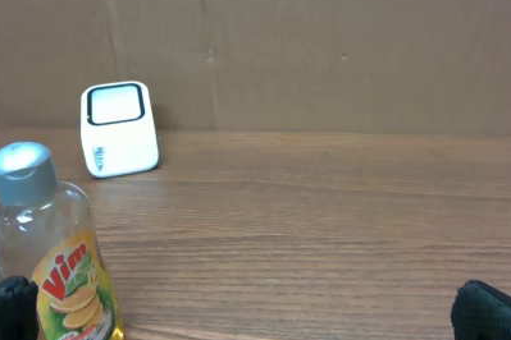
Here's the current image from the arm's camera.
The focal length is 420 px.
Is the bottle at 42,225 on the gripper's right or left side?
From the hand's current position, the bottle at 42,225 is to the left.
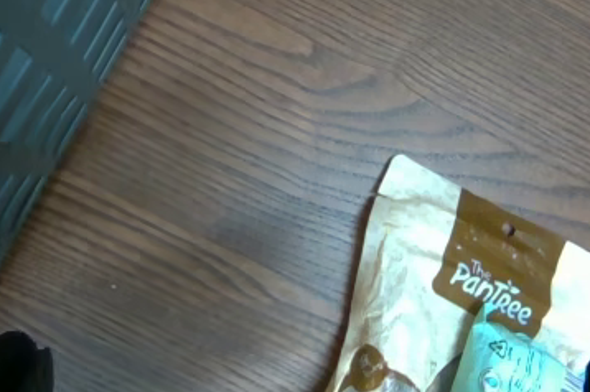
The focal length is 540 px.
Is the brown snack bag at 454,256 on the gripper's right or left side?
From the hand's current position, the brown snack bag at 454,256 is to the right.
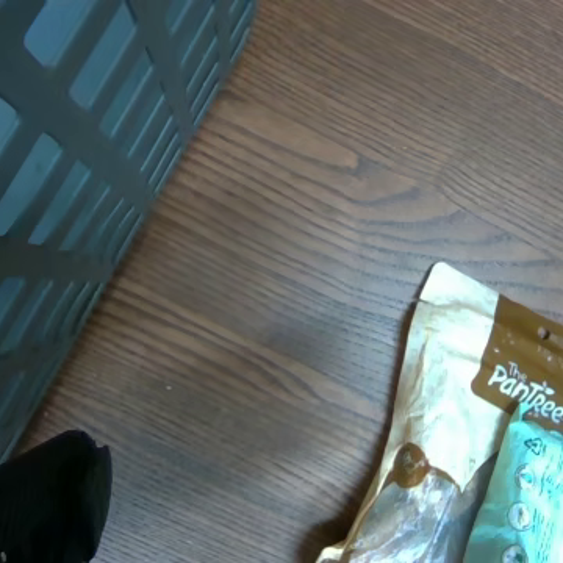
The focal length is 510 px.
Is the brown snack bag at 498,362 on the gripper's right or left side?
From the hand's current position, the brown snack bag at 498,362 is to the right.
